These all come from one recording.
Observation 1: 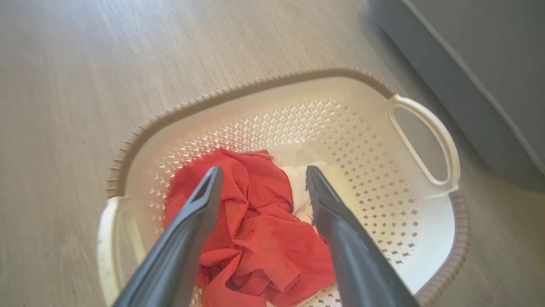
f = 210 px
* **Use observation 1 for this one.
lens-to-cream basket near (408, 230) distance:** 240 mm
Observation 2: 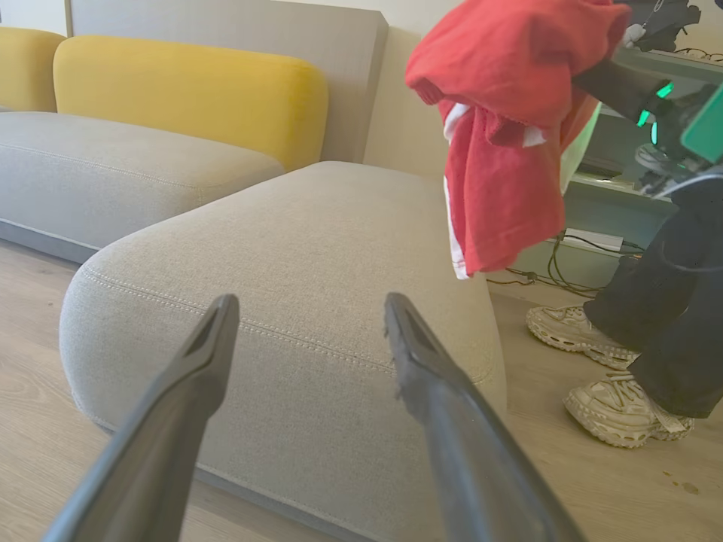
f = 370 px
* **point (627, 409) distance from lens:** 839 mm
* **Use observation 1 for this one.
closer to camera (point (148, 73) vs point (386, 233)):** Point (386, 233)
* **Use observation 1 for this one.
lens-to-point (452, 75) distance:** 362 mm
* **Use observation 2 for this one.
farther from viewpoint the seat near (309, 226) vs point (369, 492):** The seat near (309, 226)
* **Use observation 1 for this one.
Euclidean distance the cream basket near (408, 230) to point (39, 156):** 512 mm
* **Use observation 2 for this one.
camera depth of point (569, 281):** 1630 mm
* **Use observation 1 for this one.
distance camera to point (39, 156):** 290 mm
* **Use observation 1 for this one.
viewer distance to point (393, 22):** 420 mm
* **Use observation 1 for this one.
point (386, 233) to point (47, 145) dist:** 499 mm
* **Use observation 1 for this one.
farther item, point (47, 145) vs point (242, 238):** Point (47, 145)
